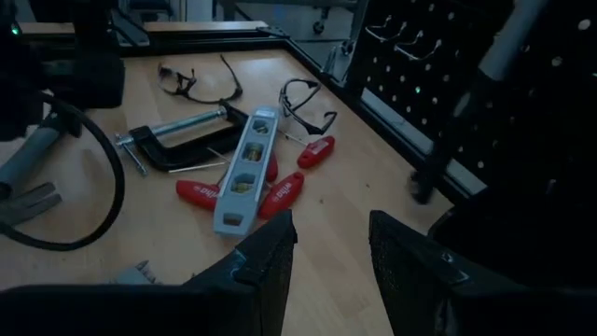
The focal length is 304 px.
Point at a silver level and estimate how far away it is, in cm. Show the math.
Position in the image: (244, 173)
Endpoints: (229, 166), (265, 175)
Apparent size = √((265 − 229)² + (175 − 166)²) = 37 px
Real size ≈ 4.1 cm
Distance from the camera = focal length × real size ÷ apparent size = 304 × 4.1 ÷ 37 = 33.7 cm
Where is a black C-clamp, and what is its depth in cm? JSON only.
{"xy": [178, 140], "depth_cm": 39.9}
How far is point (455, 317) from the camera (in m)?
0.055
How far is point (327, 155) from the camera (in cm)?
42.2
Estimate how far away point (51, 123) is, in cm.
36.0
